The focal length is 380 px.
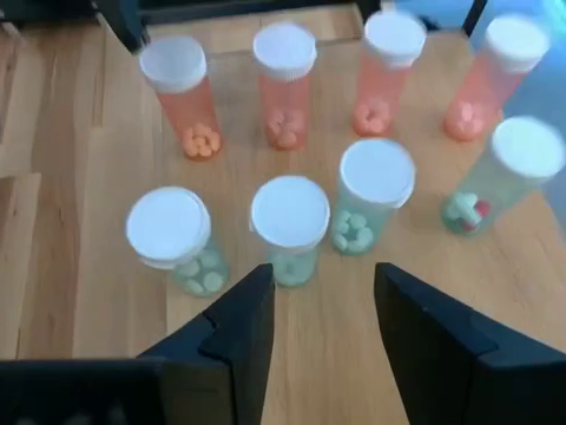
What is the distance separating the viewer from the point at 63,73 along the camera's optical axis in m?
0.433

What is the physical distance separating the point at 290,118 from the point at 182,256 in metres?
0.097

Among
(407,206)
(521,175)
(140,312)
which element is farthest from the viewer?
(140,312)

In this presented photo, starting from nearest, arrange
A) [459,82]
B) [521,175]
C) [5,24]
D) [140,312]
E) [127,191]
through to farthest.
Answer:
1. [521,175]
2. [459,82]
3. [140,312]
4. [127,191]
5. [5,24]

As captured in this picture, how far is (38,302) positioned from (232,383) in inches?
13.14

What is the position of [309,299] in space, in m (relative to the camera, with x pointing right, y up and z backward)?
(0.012, -0.040, -0.176)

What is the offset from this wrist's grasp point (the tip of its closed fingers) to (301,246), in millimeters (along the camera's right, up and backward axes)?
(-8, 8, -12)

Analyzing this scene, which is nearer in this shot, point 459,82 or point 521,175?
point 521,175

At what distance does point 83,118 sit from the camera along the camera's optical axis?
0.406m

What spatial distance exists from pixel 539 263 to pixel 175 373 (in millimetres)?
196

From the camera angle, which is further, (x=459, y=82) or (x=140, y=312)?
(x=140, y=312)

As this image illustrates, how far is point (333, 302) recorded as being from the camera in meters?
0.175

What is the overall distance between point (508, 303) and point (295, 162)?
0.411 feet

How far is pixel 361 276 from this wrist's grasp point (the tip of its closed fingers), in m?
0.075

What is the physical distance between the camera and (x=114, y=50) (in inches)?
17.64

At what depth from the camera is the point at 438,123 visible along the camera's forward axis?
21.6 cm

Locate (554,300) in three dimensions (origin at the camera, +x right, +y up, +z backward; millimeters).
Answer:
(127, -41, -172)

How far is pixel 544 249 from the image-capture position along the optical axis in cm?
18.3

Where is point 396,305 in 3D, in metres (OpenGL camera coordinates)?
(0.026, -0.021, -0.086)

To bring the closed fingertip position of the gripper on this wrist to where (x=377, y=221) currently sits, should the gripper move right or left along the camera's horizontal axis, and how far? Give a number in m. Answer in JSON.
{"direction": "right", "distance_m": 0.024}

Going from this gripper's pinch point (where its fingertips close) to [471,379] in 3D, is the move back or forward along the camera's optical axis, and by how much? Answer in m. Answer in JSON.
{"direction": "back", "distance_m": 0.051}

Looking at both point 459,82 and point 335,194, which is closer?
point 335,194

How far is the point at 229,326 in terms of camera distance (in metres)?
0.068

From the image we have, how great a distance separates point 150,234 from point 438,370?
92mm

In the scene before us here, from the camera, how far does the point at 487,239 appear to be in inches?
7.30

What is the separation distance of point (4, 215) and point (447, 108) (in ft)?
1.273

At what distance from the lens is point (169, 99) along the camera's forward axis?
164 millimetres
